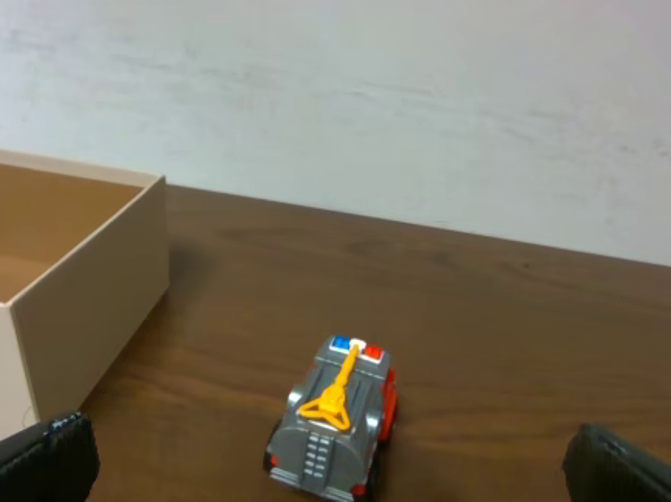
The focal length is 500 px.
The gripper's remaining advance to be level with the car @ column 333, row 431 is 11 centimetres.
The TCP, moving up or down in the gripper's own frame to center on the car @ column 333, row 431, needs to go 10 centimetres down.
